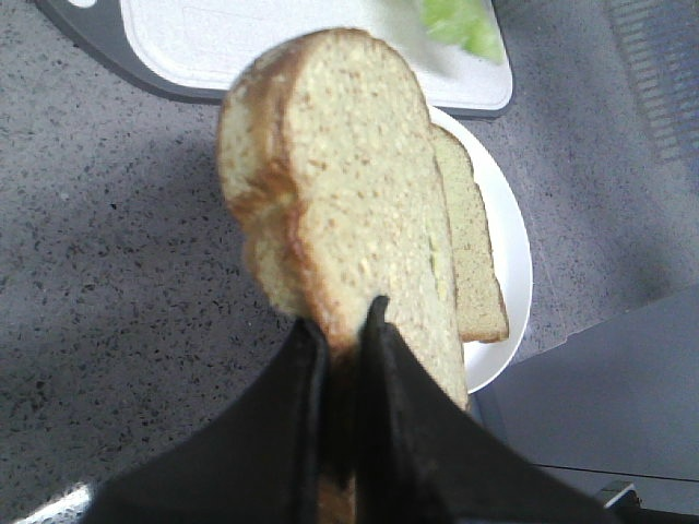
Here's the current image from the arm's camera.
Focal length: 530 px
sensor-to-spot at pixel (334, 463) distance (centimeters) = 11
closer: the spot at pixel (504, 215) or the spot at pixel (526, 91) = spot at pixel (504, 215)
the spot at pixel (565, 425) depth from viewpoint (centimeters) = 118
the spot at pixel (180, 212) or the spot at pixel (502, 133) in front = spot at pixel (180, 212)
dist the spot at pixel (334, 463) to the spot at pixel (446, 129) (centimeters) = 28
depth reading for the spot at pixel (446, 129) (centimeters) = 35
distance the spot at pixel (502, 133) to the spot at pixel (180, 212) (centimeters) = 27
